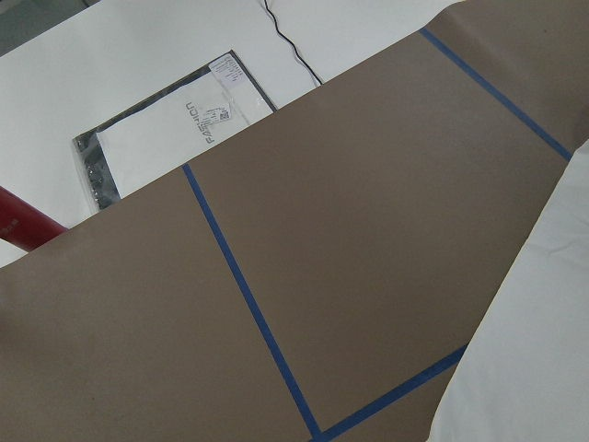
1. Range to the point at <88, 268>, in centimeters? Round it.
Approximately 57cm
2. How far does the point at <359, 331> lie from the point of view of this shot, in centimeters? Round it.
Approximately 46cm
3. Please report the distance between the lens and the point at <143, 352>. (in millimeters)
Approximately 497mm
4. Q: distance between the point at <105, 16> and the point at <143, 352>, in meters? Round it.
Approximately 0.87m
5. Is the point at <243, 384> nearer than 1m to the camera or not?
Yes
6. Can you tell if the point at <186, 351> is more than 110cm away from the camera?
No
